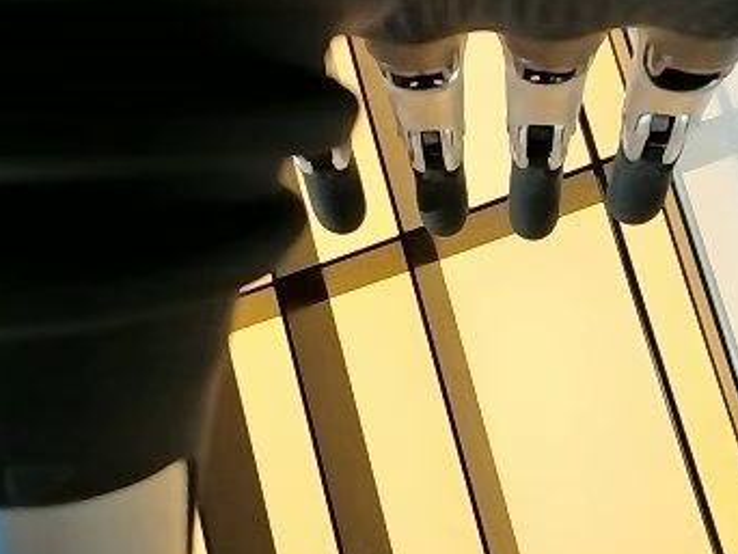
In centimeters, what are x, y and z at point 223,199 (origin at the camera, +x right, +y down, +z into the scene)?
(-1.3, -0.6, 6.4)

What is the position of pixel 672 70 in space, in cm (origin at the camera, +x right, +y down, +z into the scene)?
(4.9, -3.3, 11.4)

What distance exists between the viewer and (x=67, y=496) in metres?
0.064

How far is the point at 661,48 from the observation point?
0.107m

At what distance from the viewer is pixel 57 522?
0.065 m

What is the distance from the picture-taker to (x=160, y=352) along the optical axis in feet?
0.209

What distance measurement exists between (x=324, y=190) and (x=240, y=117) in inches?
4.25

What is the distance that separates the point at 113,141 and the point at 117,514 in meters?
0.035

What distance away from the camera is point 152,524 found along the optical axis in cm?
6.9

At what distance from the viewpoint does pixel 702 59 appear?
105 millimetres

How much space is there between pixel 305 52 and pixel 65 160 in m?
0.022

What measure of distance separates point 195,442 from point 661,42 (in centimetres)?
8.7

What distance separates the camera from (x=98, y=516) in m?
0.066

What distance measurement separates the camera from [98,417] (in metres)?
0.063

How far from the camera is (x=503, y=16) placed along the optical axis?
9.3 centimetres

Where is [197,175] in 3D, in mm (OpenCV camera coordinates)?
(-14, -8, 61)
